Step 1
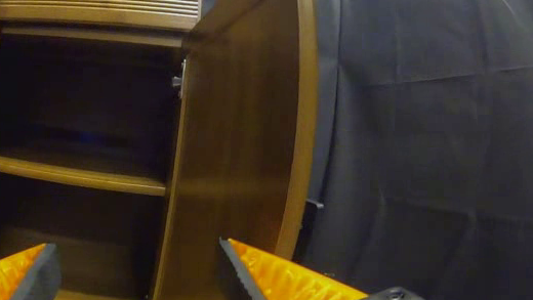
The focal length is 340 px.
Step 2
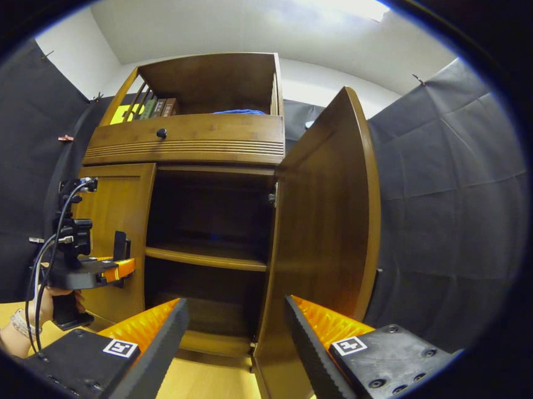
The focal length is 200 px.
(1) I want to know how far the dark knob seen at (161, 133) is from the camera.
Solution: approx. 39.9 cm
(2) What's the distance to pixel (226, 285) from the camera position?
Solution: approx. 66.0 cm
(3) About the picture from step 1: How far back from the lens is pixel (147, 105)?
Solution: approx. 71.2 cm
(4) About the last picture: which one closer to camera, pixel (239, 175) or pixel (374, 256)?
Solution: pixel (374, 256)
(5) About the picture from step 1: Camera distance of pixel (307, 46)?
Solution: approx. 15.7 cm
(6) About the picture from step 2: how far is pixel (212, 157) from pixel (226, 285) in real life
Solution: approx. 52.9 cm
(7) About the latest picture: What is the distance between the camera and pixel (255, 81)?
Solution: approx. 74.0 cm
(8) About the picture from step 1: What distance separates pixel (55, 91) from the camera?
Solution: approx. 62.2 cm
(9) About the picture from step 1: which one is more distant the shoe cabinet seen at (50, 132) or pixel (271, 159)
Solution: the shoe cabinet seen at (50, 132)
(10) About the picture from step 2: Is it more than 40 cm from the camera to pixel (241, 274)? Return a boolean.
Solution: true
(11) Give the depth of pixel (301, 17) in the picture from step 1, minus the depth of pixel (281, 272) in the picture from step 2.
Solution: -13.9 cm
